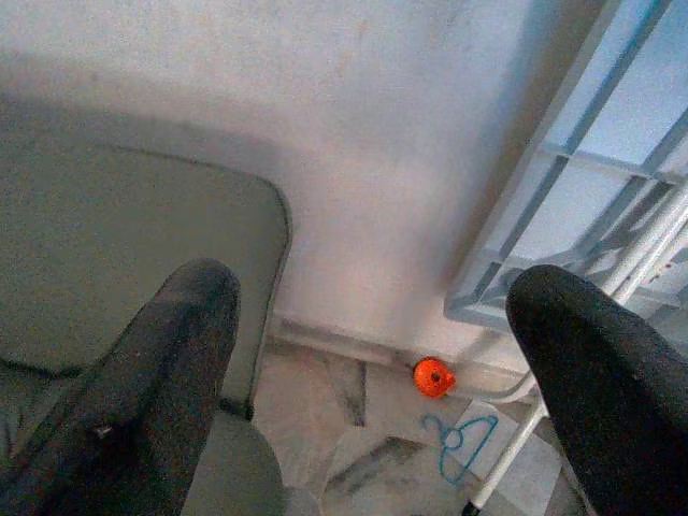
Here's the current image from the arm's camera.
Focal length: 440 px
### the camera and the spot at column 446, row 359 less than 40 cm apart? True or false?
False.

